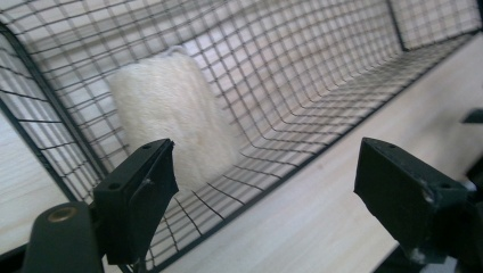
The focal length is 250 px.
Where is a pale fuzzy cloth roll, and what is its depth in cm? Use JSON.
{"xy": [168, 109], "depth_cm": 13.5}
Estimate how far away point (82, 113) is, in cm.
16.8
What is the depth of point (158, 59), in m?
0.138
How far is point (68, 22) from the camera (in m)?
0.164
